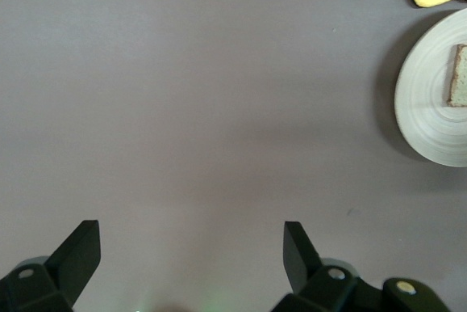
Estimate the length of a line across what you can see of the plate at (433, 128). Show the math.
Real size: about 24.5 cm
Edge pixels: (430, 29), (430, 159)
Size in the image = 159 - 29 = 130 px
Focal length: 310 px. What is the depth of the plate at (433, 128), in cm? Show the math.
Depth = focal length * real size / size in the image = 310 * 24.5 / 130 = 58.4 cm
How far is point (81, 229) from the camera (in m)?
0.138
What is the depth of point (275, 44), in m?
0.583
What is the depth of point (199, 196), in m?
0.645
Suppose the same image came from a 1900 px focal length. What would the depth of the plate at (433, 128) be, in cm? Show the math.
Depth = focal length * real size / size in the image = 1900 * 24.5 / 130 = 358.1 cm
